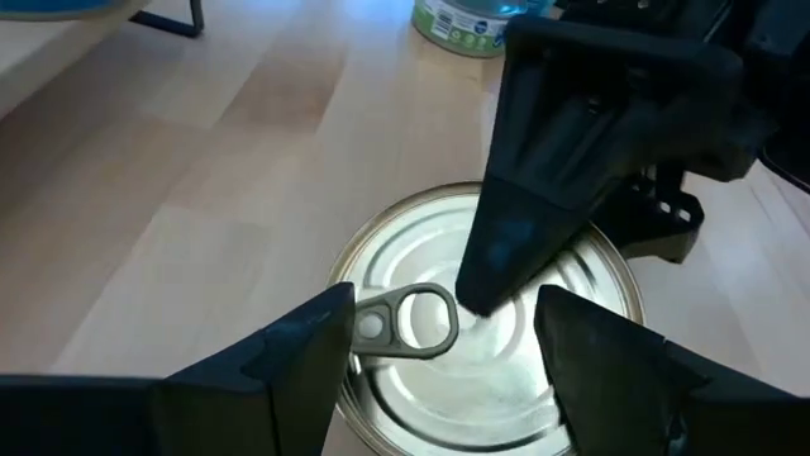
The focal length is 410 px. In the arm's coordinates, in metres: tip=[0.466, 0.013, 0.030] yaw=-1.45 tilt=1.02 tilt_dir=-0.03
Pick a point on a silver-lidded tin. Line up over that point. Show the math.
Silver-lidded tin: at (465, 403)
Going straight down, the gripper lands at: (439, 315)
Error right in the picture ≈ 0.006 m
Error up in the picture ≈ -0.022 m
Picture right, in the arm's axes = (cos(yaw), sin(yaw)) = (cos(-1.45), sin(-1.45)) = (0.121, -0.993)
Picture up, in the arm's axes = (-sin(yaw), cos(yaw)) = (0.993, 0.121)
Move = error right · picture right + error up · picture up = 0.006 · (0.121, -0.993) + (-0.022) · (0.993, 0.121) = (-0.021, -0.009) m
Goal = tip + move = (0.466, 0.013) + (-0.021, -0.009) = (0.445, 0.004) m
Distance to move = √((-0.021)² + (-0.009)²) = 0.023 m
Lined up before moving (within 0.02 m)? 0.023 ≥ 0.02, so no
